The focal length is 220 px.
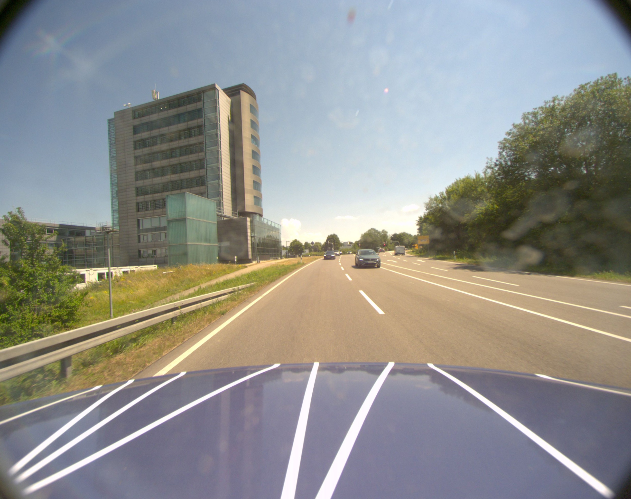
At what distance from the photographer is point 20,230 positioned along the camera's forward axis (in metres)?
9.60

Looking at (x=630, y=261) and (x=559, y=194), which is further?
(x=559, y=194)

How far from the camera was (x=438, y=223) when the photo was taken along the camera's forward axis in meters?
42.6

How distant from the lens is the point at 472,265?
64.2 ft

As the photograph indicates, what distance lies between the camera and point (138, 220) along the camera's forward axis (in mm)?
50143

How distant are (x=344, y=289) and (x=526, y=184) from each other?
20603 mm

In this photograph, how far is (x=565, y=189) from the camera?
1588cm

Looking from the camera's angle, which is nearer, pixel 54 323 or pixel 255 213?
pixel 54 323

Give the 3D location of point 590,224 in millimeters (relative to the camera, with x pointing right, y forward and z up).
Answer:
(18307, 14796, 1862)

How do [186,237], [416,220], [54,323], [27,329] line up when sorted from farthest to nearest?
[416,220], [186,237], [54,323], [27,329]

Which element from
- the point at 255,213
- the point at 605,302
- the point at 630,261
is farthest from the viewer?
the point at 255,213

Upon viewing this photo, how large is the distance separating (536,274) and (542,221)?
10.2 m

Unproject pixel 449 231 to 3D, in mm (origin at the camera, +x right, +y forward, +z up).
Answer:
(23144, 38684, 3508)

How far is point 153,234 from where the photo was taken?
49.1 meters

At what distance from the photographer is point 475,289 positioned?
8.58 meters

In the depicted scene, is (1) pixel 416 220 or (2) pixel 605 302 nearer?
(2) pixel 605 302

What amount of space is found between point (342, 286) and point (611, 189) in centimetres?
1704

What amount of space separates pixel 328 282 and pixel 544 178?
18.0 meters

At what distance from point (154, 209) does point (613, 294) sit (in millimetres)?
62199

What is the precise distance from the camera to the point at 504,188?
16743 mm

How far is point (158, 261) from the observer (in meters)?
48.2

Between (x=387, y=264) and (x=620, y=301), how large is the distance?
55.5 feet

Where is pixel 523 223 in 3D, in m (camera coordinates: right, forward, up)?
(18.94, 20.26, 2.61)
